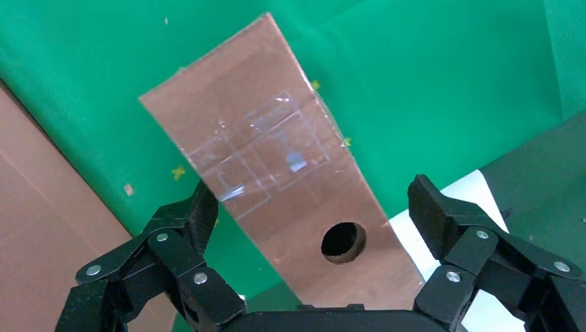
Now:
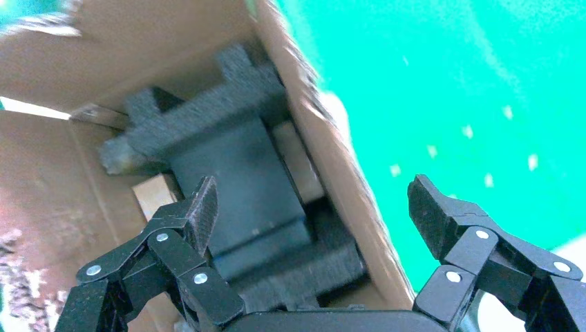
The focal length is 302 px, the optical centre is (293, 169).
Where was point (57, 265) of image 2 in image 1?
out of view
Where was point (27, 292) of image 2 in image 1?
out of view
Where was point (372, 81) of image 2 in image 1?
[119, 59]
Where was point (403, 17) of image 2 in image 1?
out of view
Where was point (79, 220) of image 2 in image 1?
out of view
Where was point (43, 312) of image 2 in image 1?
out of view
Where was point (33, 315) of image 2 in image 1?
out of view
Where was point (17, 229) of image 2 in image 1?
out of view
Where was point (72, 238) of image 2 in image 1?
out of view
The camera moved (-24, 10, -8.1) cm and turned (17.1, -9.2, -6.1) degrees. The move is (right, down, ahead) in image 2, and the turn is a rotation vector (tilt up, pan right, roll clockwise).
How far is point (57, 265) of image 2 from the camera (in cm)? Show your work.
Match in image 1: out of view, so can't triangulate
Estimated depth: about 29.6 cm
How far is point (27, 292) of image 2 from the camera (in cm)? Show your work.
Match in image 1: out of view, so can't triangulate
Estimated depth: about 26.8 cm
